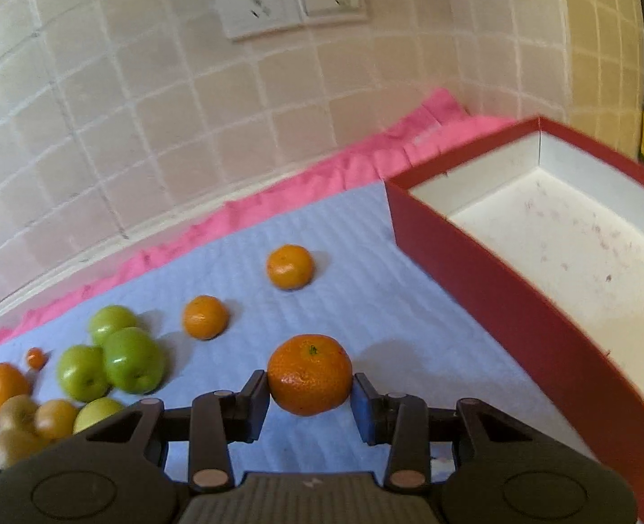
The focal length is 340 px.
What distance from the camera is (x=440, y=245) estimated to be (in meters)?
0.221

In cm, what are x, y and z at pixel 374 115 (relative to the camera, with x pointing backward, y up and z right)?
(-42.4, 20.0, 7.2)

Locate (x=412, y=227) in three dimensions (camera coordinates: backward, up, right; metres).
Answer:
(-0.247, 0.027, 0.068)

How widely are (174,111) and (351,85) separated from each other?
8.67 inches

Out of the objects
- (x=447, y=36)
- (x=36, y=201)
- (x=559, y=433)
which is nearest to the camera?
(x=559, y=433)

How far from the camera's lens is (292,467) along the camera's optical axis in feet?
0.523

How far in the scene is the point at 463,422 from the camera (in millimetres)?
74

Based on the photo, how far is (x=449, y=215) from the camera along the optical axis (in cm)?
30.0

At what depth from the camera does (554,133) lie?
277 millimetres

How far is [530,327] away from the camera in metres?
0.156

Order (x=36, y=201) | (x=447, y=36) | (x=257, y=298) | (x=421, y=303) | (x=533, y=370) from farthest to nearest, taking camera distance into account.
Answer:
(x=447, y=36) → (x=36, y=201) → (x=257, y=298) → (x=421, y=303) → (x=533, y=370)

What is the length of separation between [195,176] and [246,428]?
36.5 cm

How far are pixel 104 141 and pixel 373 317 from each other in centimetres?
36.0

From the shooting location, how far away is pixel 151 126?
339mm

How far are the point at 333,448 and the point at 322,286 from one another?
0.449ft

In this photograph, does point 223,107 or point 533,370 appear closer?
point 533,370

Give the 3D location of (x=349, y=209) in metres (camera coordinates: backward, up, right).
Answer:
(-0.360, 0.057, 0.029)

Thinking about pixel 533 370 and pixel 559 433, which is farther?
pixel 533 370

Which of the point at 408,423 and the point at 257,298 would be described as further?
the point at 257,298

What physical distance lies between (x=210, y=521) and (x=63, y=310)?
0.427 meters

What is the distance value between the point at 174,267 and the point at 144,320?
75 mm

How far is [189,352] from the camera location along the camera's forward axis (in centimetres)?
24.2

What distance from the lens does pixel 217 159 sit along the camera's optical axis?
39.1cm
